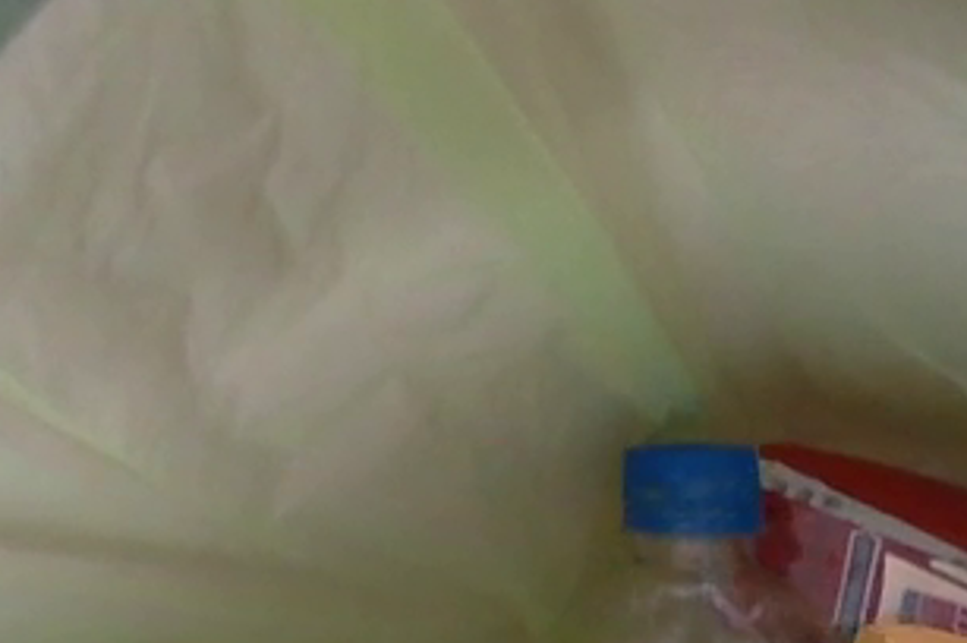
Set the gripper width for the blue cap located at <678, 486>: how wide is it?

About 0.8 inches.

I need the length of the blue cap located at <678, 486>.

About 1.2 inches.

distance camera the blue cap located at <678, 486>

About 10.7 inches.

